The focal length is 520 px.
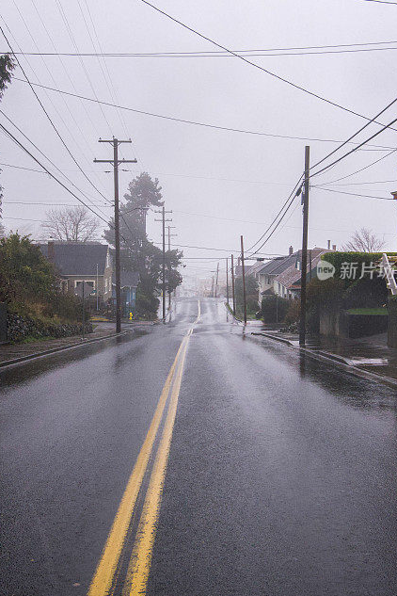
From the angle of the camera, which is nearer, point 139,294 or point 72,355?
point 72,355

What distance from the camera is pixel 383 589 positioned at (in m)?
3.46

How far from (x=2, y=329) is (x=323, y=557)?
702 inches

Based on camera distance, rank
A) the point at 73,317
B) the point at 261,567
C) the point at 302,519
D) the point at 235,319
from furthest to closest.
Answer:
the point at 235,319 → the point at 73,317 → the point at 302,519 → the point at 261,567

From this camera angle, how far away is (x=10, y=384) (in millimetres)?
11303

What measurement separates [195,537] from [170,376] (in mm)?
8126

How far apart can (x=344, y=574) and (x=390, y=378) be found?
950 cm

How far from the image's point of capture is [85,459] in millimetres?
6114

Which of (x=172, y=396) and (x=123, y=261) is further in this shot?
(x=123, y=261)

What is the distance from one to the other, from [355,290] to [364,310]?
146 cm

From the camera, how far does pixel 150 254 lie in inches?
2914

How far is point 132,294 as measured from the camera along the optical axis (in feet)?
234

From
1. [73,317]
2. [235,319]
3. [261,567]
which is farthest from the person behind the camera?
[235,319]

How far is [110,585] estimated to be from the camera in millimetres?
3530

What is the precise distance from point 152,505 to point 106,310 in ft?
175

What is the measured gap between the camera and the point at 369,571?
12.1 feet

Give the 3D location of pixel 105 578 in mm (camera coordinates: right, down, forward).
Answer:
(-615, 1864, 3610)

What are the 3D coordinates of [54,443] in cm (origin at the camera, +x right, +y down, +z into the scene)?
(-181, 182, 673)

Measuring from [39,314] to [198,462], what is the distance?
20601 millimetres

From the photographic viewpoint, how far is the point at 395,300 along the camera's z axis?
710 inches

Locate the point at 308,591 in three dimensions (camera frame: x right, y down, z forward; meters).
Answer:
(0.70, 1.87, 3.43)

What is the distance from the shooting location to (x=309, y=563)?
3782 millimetres

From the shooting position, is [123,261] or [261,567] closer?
[261,567]
